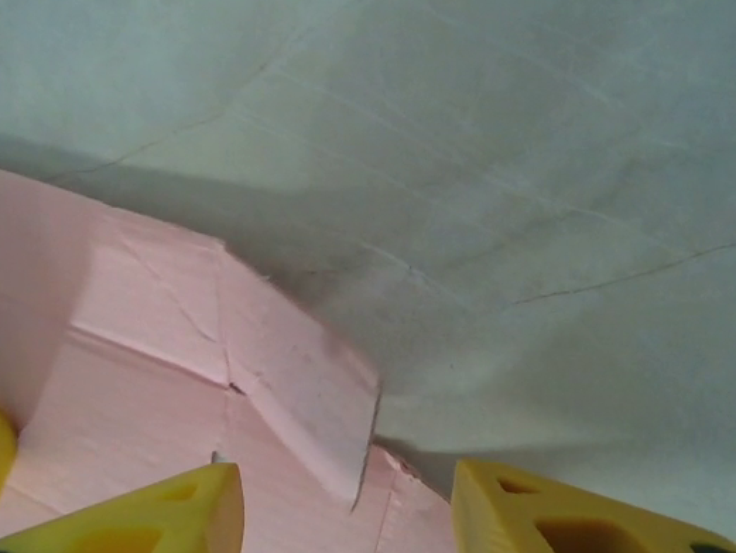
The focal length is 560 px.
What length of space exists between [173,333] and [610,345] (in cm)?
9.6

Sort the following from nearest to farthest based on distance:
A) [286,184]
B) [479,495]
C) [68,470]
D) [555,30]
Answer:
[479,495], [555,30], [286,184], [68,470]

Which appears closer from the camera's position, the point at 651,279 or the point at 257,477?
the point at 651,279

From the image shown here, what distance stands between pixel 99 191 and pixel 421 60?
8.4cm

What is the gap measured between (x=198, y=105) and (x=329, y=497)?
0.093 meters

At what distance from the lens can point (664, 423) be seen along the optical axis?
10.2 centimetres

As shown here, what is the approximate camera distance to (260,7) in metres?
0.113

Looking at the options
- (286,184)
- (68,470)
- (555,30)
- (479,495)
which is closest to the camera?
(479,495)

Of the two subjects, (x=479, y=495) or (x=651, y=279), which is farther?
(x=651, y=279)

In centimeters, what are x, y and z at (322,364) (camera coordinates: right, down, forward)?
(-1.0, 1.9, 11.9)

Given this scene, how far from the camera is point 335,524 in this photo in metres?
0.127

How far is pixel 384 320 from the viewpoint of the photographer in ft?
0.378

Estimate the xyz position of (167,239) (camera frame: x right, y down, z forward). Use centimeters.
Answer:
(-4.8, -0.9, 12.9)

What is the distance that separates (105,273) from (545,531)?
11.5 centimetres

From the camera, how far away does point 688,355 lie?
9.9 cm

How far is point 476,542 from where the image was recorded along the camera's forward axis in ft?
0.257

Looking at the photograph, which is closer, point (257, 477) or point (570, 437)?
point (570, 437)

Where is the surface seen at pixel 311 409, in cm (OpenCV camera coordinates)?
(-1.3, 2.9, 12.1)

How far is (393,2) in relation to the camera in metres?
0.105

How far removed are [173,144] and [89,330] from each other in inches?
2.17

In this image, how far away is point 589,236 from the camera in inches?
3.97

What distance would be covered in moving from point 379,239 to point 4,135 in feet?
0.347

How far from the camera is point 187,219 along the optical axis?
0.126 meters
